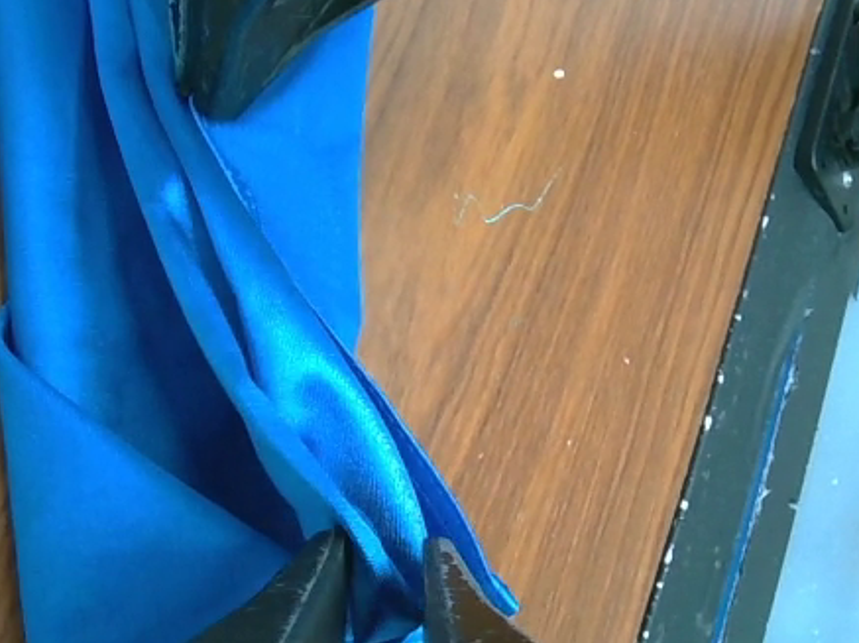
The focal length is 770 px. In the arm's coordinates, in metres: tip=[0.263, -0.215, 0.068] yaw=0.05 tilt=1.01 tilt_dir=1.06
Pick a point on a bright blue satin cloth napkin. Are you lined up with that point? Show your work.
Bright blue satin cloth napkin: pixel (197, 423)
Where the gripper would land if lowered vertically: (383, 551)
Gap right in the picture: about -0.018 m
Gap up in the picture: about 0.024 m
Picture right, in the arm's axes = (cos(yaw), sin(yaw)) = (cos(0.05), sin(0.05)) = (0.999, 0.050)
Picture up, in the arm's axes = (-sin(yaw), cos(yaw)) = (-0.050, 0.999)
Move = gap right * picture right + gap up * picture up = -0.018 * (0.999, 0.050) + 0.024 * (-0.050, 0.999) = (-0.019, 0.023) m
Goal = tip + move = (0.263, -0.215) + (-0.019, 0.023) = (0.244, -0.192) m
Length of the move = sqrt((-0.019)^2 + 0.023^2) = 0.030 m
Lined up (within 0.02 m)? 0.030 >= 0.02, so no
